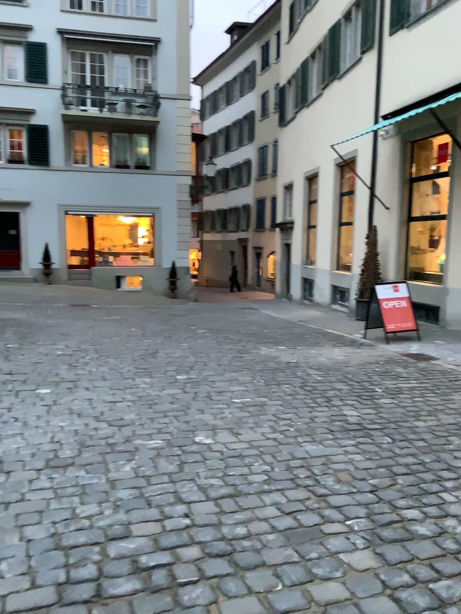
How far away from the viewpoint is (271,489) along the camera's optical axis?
2793mm

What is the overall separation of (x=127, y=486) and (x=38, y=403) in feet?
5.52

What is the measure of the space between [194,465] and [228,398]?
1.48 metres

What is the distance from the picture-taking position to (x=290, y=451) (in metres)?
3.37

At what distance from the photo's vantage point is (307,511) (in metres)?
2.56

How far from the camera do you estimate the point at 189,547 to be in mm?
2199

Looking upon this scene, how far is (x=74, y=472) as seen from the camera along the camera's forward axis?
2881 millimetres

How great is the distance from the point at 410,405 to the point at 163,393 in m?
2.19

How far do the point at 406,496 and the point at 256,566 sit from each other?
1075mm

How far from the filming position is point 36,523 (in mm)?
2332

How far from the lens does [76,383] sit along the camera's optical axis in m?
4.71

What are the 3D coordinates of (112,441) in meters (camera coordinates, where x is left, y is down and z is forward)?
(0.77, 0.94, 3.38)

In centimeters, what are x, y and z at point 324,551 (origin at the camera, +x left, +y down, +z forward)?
(-41, 109, 222)

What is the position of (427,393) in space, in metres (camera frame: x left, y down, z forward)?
(-1.88, 0.89, 4.86)

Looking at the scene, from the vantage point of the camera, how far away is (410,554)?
2236mm

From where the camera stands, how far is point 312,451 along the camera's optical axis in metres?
3.37
